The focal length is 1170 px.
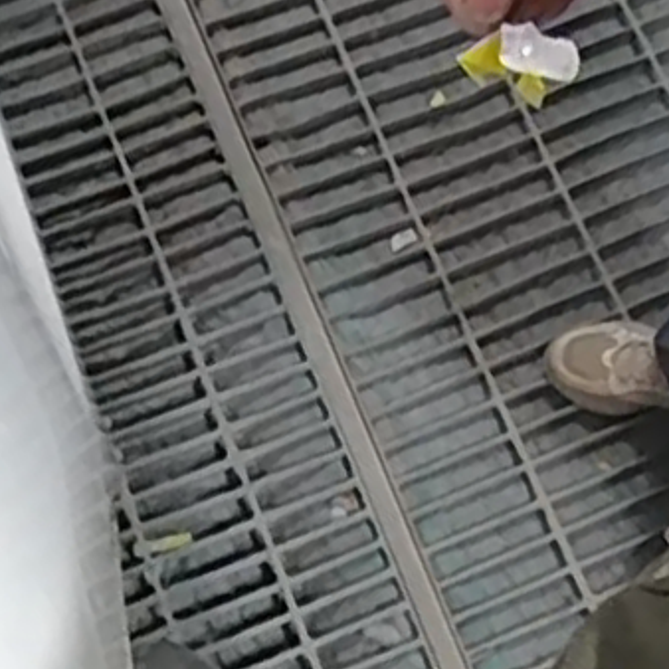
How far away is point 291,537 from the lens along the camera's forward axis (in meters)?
1.350

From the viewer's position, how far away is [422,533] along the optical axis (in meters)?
1.337

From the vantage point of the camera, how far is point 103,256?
4.862 ft

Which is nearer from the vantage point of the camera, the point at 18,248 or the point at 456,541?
the point at 18,248

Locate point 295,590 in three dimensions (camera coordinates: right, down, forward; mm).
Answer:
(-44, 293, 1327)

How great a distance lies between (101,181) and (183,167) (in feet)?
0.340

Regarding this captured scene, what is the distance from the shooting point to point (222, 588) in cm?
134.1

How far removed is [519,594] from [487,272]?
0.397 m

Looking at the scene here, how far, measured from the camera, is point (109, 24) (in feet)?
5.103

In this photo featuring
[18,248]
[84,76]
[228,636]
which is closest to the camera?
[18,248]

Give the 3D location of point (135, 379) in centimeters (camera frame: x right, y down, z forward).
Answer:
(-23.9, 5.5, 143.7)

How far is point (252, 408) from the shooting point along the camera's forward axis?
140.0cm

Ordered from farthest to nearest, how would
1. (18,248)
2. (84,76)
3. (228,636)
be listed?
(84,76) → (228,636) → (18,248)

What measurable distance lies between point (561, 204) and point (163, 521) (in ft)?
2.042

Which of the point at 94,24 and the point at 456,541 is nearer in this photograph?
the point at 456,541

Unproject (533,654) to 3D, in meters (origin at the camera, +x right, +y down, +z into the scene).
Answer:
(0.223, 0.360, 1.283)

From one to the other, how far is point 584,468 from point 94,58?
0.814 m

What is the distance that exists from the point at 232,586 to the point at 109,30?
2.401ft

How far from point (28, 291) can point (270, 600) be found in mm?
580

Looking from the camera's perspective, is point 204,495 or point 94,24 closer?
point 204,495

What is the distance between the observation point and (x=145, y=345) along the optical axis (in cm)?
144.7

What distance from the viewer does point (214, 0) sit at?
1.560m

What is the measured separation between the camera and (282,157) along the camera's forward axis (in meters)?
1.489
